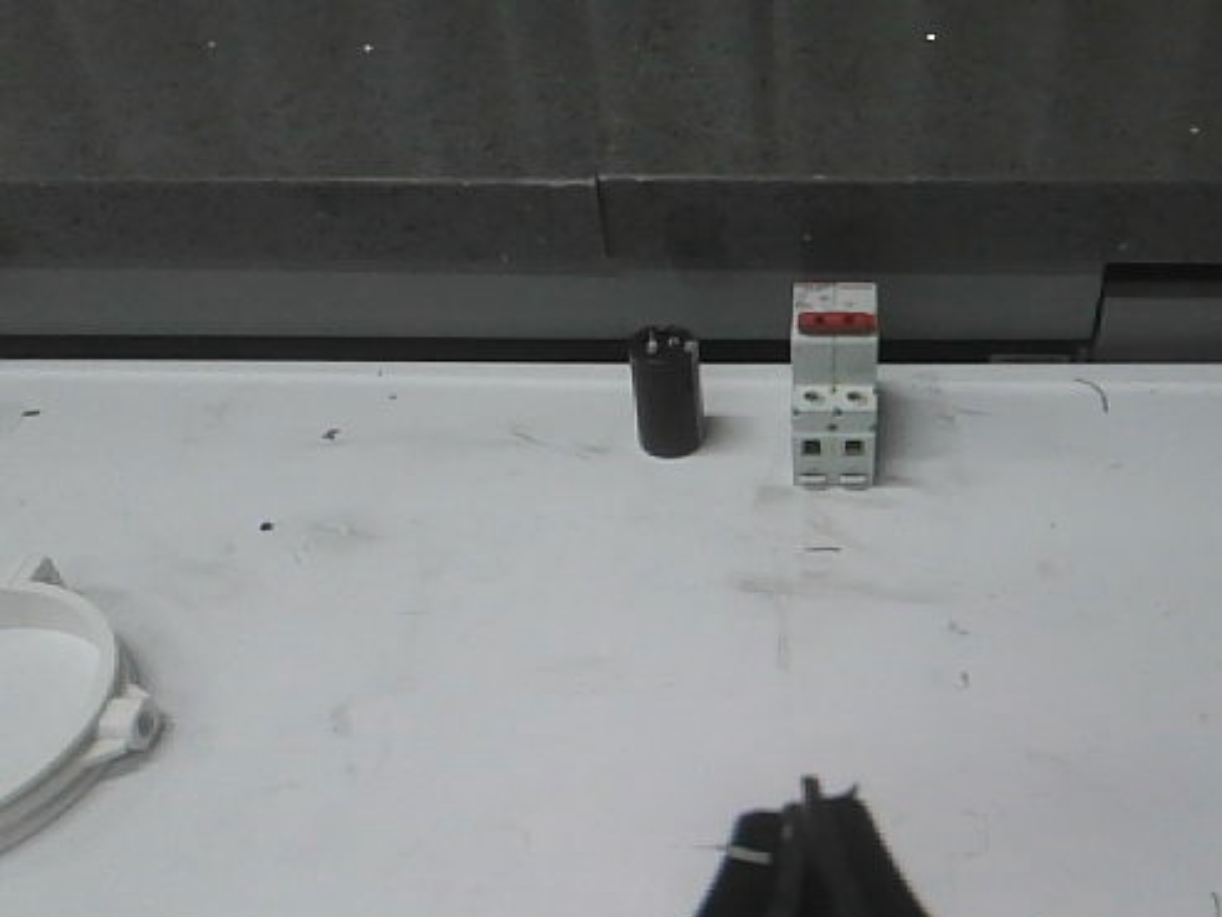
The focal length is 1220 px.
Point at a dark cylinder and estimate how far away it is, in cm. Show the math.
Position in the image: (663, 353)
Opposite edges: (662, 327), (671, 458)
Size in the image = sqrt((671 - 662)^2 + (458 - 327)^2) = 131 px
True size ≈ 5.8 cm
Depth = focal length * true size / size in the image = 1220 * 5.8 / 131 = 54.0 cm
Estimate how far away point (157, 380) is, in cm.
58.6
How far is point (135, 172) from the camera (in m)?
0.53
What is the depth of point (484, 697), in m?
0.44
